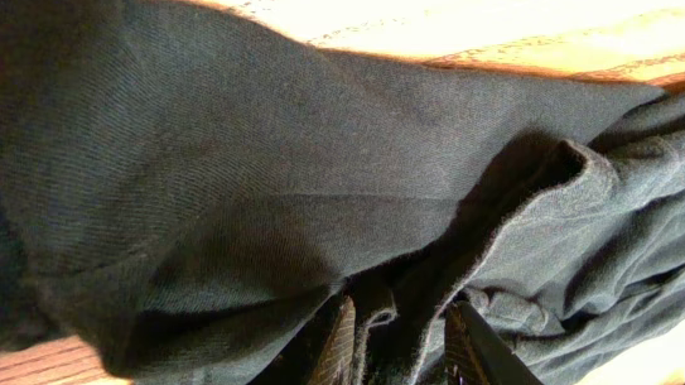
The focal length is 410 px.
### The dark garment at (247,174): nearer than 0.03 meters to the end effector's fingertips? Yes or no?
No

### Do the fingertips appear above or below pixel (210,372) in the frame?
Above

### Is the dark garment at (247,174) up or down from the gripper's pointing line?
Up

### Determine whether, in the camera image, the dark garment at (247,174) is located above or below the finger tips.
Above

